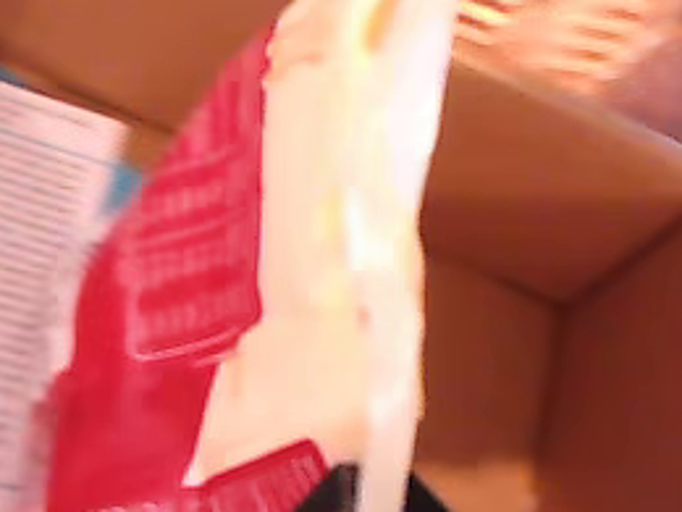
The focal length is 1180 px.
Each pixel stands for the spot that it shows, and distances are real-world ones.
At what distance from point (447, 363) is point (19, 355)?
99mm

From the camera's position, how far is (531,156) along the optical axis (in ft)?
0.823

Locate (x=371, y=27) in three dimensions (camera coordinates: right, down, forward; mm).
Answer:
(3, -23, 121)

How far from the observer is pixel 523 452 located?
0.912 feet

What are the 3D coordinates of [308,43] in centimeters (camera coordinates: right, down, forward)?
(-0.4, -2.3, 12.9)

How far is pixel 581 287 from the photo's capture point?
286 millimetres

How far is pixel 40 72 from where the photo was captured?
27.1 cm

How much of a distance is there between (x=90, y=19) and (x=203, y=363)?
0.138m

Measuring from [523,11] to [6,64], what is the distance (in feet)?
0.384

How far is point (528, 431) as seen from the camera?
281mm

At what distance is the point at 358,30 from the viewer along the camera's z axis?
12.2cm

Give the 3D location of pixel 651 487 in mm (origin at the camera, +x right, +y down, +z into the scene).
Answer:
(60, 45, 231)

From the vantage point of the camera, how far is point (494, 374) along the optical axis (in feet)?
0.934

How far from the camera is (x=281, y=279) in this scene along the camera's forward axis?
12.4cm

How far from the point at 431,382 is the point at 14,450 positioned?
9.6 cm

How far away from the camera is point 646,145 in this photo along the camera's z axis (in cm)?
24.4
